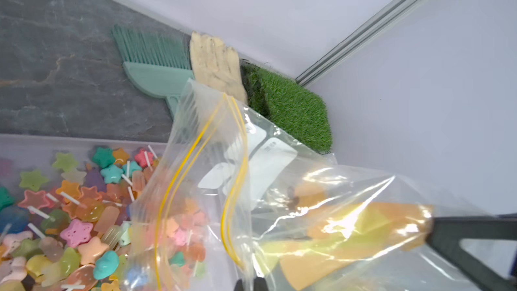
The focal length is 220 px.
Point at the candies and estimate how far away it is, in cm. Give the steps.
Location: (76, 231)
Edges: (69, 224), (86, 241)
Size in the image = sqrt((86 - 69)**2 + (241 - 224)**2) = 24 px
Real size ~ 2.3 cm
Depth = focal length * real size / size in the image = 220 * 2.3 / 24 = 21.1 cm
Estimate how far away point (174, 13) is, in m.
0.442
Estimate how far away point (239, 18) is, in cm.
49.9
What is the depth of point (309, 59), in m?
0.697
